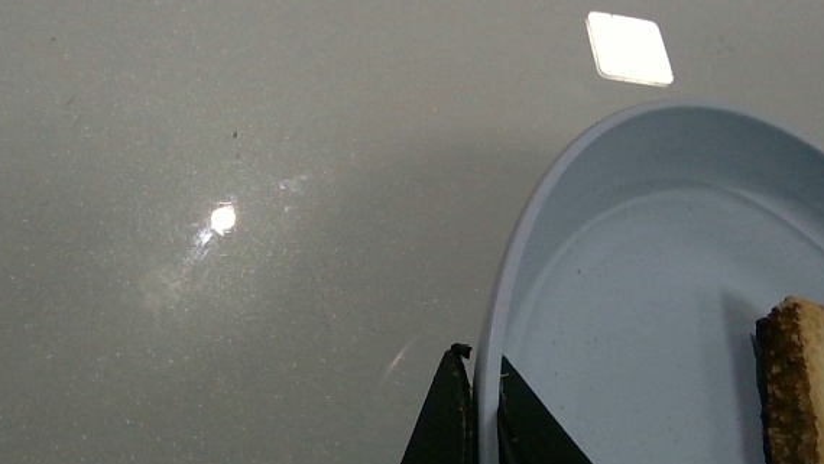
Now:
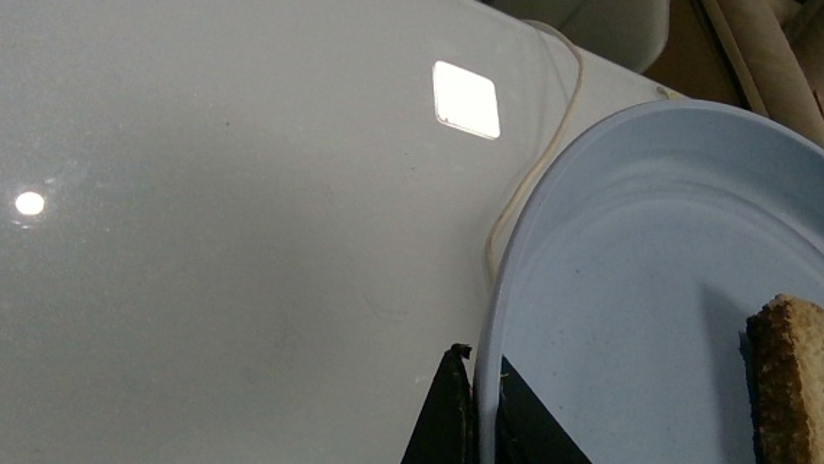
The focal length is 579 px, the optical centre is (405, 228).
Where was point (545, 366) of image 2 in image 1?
moved
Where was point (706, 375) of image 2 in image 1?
moved
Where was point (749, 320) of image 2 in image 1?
moved
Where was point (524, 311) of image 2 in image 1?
moved
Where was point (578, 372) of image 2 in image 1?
moved
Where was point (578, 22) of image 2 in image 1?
out of view
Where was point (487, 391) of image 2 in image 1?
on the gripper
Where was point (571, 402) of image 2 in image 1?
moved
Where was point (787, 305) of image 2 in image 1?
moved
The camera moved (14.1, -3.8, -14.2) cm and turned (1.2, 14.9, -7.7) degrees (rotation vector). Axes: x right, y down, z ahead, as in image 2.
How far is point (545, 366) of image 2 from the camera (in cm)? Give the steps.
In image 1: it moved, so can't triangulate
Estimated depth ~ 11.8 cm
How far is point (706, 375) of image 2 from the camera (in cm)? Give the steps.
In image 1: it moved, so can't triangulate
Estimated depth ~ 13.9 cm
